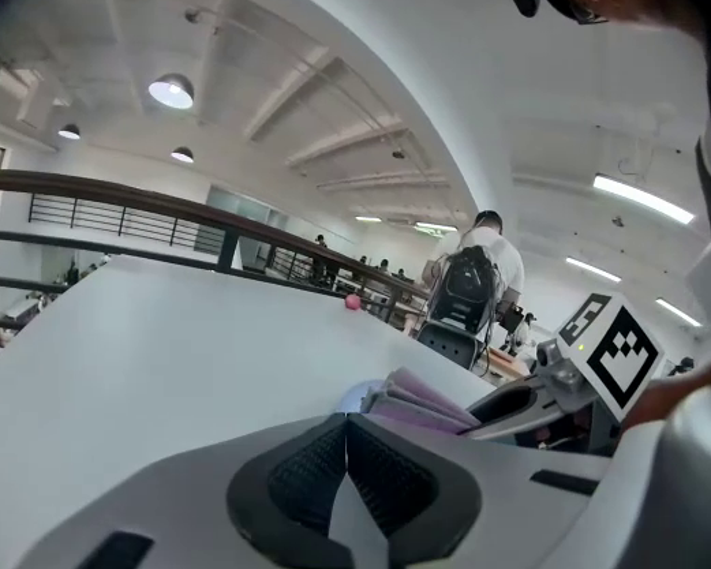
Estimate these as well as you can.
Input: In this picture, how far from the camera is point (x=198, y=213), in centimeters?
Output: approx. 66.7 cm
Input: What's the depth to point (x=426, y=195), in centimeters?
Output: approx. 479.3 cm
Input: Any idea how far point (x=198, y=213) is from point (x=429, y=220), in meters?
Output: approx. 5.667 m
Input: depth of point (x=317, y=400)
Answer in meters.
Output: approx. 0.251 m
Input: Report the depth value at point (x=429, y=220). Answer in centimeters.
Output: approx. 547.5 cm
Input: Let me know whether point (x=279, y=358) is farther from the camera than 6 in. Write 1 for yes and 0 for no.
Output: 1
